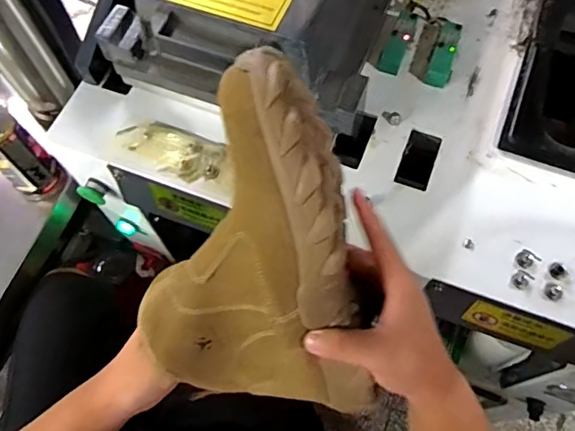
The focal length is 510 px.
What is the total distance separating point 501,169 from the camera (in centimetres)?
58.7

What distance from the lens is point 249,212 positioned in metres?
0.350

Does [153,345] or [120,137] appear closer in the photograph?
[153,345]

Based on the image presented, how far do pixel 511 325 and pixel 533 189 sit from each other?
0.153 meters

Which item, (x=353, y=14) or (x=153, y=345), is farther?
(x=353, y=14)

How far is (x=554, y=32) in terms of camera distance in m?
0.646

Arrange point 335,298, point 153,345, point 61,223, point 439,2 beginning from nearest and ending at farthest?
1. point 335,298
2. point 153,345
3. point 439,2
4. point 61,223

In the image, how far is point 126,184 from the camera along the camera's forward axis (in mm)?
656

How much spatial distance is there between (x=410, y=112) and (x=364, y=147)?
0.073 meters

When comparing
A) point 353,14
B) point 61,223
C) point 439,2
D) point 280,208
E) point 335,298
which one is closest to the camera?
point 280,208

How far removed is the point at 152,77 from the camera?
2.062ft

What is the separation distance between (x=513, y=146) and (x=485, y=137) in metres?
0.033

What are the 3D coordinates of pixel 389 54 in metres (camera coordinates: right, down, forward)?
(0.127, -0.201, 0.640)

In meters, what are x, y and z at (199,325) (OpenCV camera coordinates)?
(-0.068, 0.085, 0.398)

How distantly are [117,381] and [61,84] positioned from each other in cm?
46.8

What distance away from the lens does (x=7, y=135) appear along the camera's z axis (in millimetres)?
640

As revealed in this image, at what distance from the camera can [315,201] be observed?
315 mm

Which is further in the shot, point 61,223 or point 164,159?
point 61,223

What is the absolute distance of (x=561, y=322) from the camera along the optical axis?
1.716 feet

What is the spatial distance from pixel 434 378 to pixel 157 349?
0.209 meters

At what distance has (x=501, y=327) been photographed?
0.568 m

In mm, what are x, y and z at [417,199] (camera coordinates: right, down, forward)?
(146, -18, 576)

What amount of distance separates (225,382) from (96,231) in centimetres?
107.5
